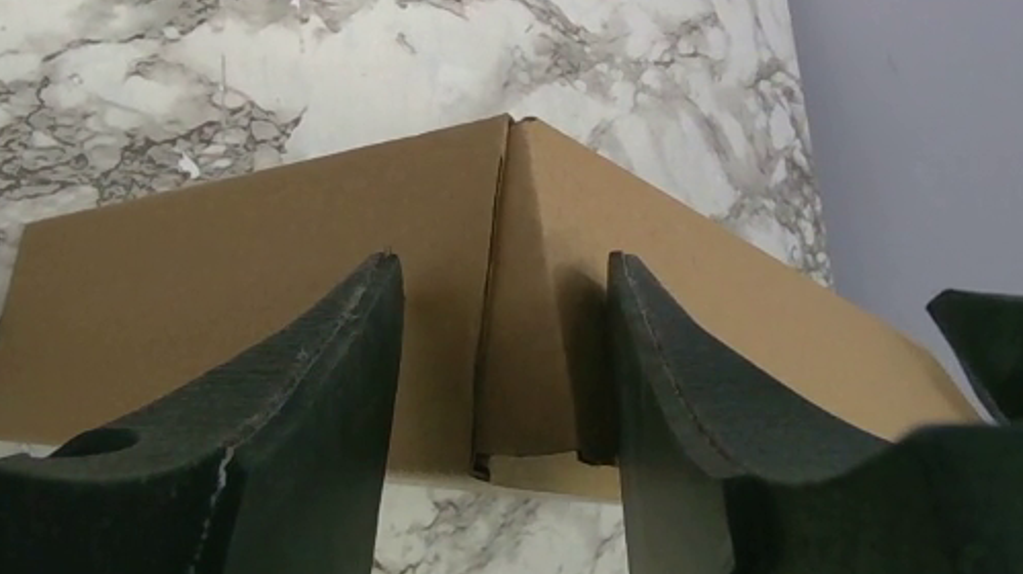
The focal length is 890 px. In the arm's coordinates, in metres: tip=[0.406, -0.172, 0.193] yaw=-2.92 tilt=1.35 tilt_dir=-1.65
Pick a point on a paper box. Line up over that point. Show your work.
Paper box: pixel (240, 273)
Spot straight below the gripper: (500, 272)
Offset right in the image ≈ -0.005 m
Offset up in the image ≈ 0.007 m
Image right, in the arm's axes = (cos(yaw), sin(yaw)) = (cos(-2.92), sin(-2.92)) = (-0.976, -0.220)
Image up, in the arm's axes = (-sin(yaw), cos(yaw)) = (0.220, -0.976)
Move = offset right × image right + offset up × image up = -0.005 × (-0.976, -0.220) + 0.007 × (0.220, -0.976) = (0.006, -0.006) m
Target = tip + move = (0.406, -0.172) + (0.006, -0.006) = (0.412, -0.178) m
Length of the move = √(0.006² + (-0.006)²) = 0.008 m
Lined up before the move (within 0.02 m)? 0.008 < 0.02, so yes
